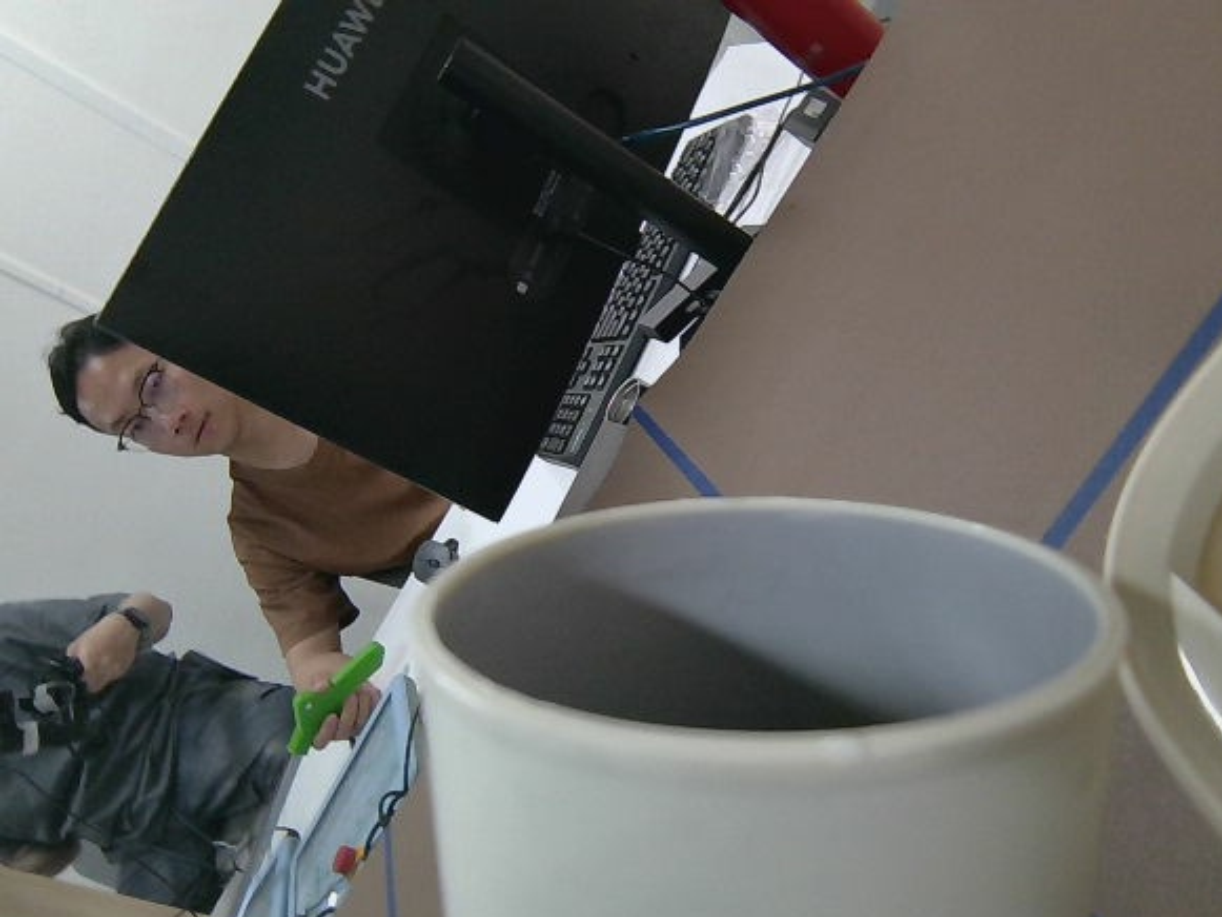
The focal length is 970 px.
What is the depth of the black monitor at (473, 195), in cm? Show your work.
Actual span ≈ 31.1 cm
Endpoints: (239, 79), (618, 267)
Span in the image = √((618 - 239)² + (267 - 79)²) = 423 px
Depth = focal length × actual span / span in the image = 970 × 31.1 / 423 = 71.3 cm
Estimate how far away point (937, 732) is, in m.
0.09
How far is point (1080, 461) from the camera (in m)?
0.37
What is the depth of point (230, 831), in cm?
174.2
